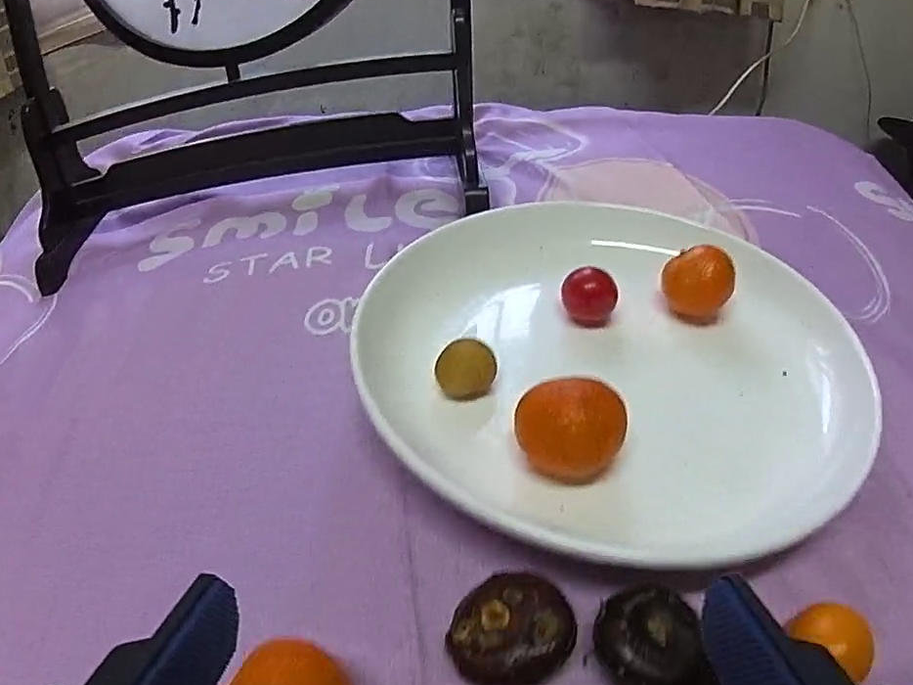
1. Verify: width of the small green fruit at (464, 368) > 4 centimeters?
no
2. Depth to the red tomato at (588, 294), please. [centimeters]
approximately 29.9 centimeters
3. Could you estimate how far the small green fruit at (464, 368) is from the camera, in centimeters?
approximately 26.3 centimeters
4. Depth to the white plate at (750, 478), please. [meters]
approximately 0.241 meters
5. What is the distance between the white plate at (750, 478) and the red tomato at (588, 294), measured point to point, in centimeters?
approximately 12.3 centimeters
